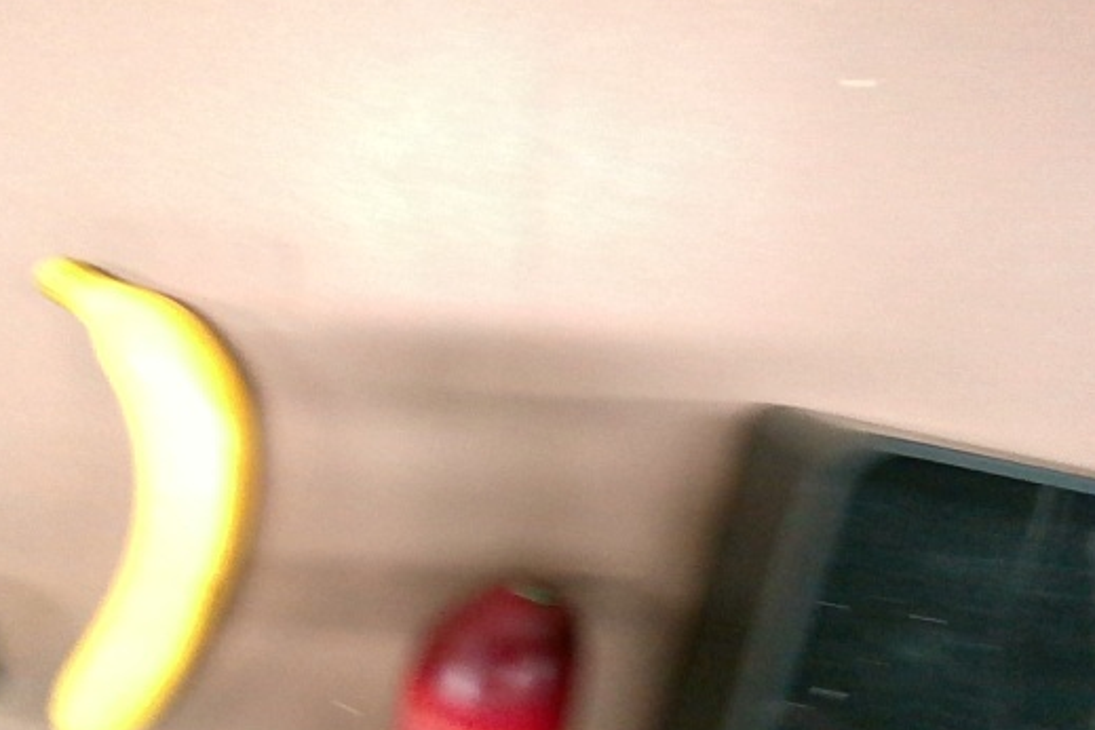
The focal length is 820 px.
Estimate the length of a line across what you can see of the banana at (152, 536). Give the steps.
Real size ≈ 16.1 cm
Endpoints: (145, 289), (158, 717)
Size in pixels = √((158 − 145)² + (717 − 289)²) = 428 px
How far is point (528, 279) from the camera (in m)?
0.290
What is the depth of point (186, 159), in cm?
28.6
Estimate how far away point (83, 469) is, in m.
0.318
